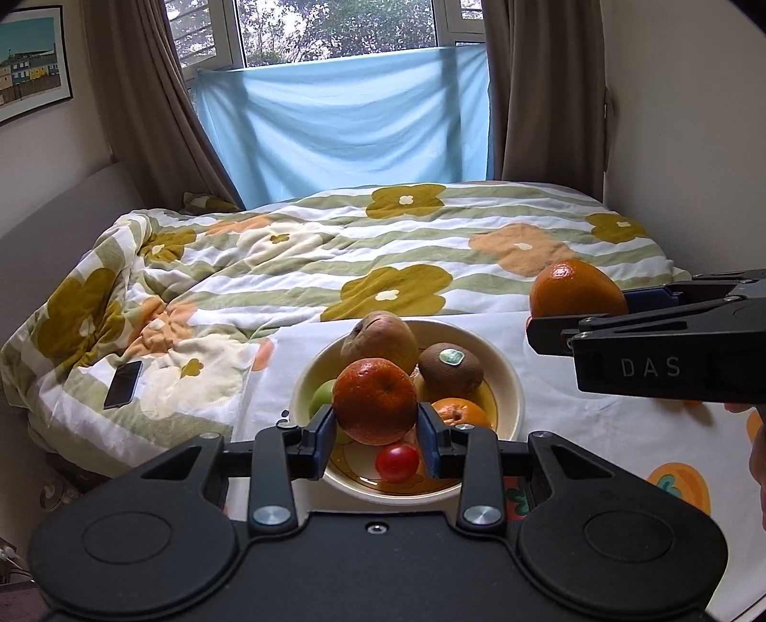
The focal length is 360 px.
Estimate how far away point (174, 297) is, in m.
0.909
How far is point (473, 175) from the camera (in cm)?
150.9
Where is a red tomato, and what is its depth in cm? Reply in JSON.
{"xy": [395, 462], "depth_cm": 25.0}
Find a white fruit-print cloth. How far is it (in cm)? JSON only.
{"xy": [599, 440], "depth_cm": 26.6}
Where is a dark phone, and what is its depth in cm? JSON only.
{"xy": [123, 383], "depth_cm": 64.1}
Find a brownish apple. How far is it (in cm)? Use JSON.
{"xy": [381, 337], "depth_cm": 29.4}
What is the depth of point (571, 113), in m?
1.125
